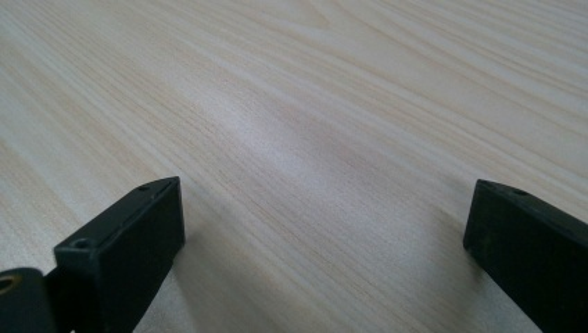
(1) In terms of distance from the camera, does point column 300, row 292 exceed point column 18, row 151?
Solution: No
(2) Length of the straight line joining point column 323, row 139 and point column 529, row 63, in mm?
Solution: 102 mm
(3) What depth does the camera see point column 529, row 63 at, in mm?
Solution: 134 mm
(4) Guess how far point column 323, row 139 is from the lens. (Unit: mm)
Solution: 117 mm
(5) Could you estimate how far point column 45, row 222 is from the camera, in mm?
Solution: 102 mm
